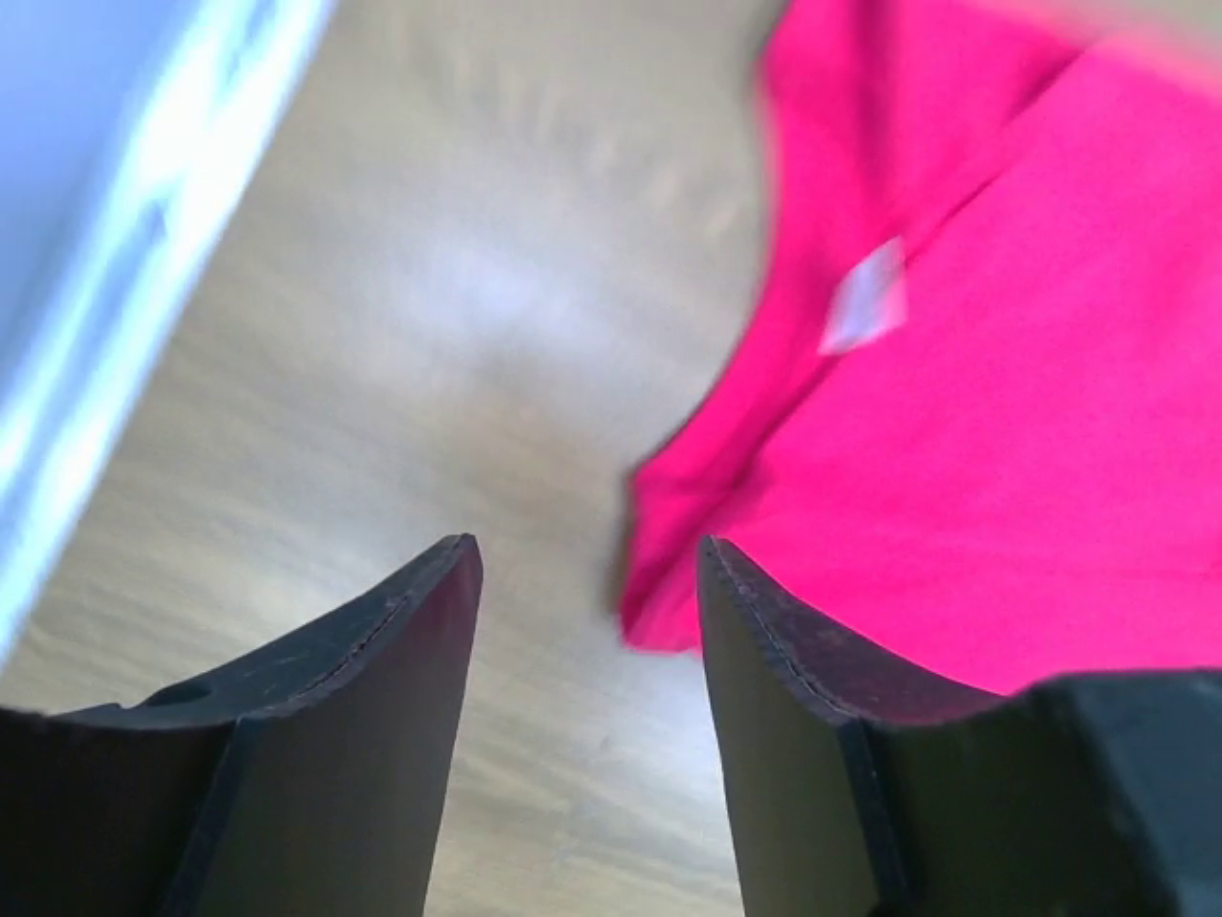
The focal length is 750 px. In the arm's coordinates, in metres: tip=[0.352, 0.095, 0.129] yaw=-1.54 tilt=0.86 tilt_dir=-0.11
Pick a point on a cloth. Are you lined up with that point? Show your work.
Cloth: at (986, 482)
Spot straight below the gripper: (548, 501)
Error right in the picture ≈ 0.165 m
Error up in the picture ≈ 0.004 m
Picture right, in the arm's axes = (cos(yaw), sin(yaw)) = (cos(-1.54), sin(-1.54)) = (0.031, -1.000)
Picture up, in the arm's axes = (-sin(yaw), cos(yaw)) = (1.000, 0.031)
Move = error right · picture right + error up · picture up = 0.165 · (0.031, -1.000) + 0.004 · (1.000, 0.031) = (0.009, -0.165) m
Target = tip + move = (0.352, 0.095) + (0.009, -0.165) = (0.361, -0.070) m
Length of the move = √(0.009² + (-0.165)²) = 0.165 m
Lined up (within 0.02 m)? 0.165 ≥ 0.02, so no
